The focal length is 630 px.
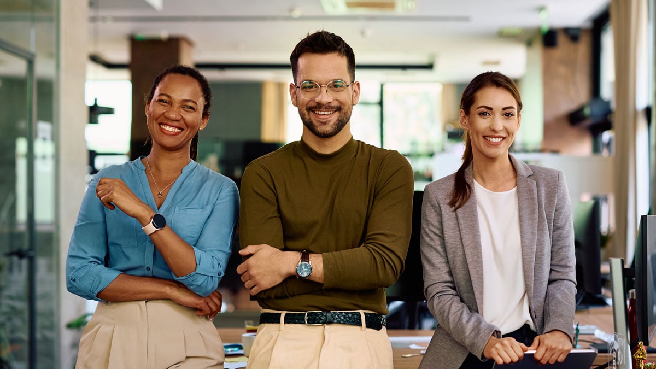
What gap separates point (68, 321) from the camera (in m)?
4.56

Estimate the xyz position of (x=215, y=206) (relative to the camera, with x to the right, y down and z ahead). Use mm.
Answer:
(-322, 63, 1810)

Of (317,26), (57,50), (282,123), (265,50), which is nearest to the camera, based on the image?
(57,50)

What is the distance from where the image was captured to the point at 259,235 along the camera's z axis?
167 centimetres

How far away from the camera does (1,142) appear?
4.02m

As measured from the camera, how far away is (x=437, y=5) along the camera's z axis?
7484mm

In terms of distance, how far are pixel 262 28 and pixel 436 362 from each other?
25.1ft

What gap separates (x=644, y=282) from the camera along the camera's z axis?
1.54 metres

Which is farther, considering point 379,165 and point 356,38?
point 356,38

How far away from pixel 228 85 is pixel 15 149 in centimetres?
1014

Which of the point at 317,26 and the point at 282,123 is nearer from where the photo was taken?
the point at 317,26

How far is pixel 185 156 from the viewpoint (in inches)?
75.6

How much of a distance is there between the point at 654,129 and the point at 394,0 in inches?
105

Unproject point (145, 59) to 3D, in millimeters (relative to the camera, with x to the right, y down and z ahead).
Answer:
(-2750, -1883, 9500)

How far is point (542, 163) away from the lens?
5949mm

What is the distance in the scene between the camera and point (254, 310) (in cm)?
575

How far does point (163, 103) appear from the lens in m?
1.85

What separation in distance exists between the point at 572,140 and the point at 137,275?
7.80 meters

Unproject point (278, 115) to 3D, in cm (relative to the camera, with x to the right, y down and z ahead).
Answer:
(-111, -156, 1421)

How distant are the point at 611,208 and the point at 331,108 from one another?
686 cm

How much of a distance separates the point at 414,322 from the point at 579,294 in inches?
42.7

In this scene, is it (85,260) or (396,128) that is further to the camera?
(396,128)

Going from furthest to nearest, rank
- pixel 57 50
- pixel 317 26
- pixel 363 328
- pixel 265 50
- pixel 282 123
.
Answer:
pixel 282 123 > pixel 265 50 > pixel 317 26 > pixel 57 50 > pixel 363 328
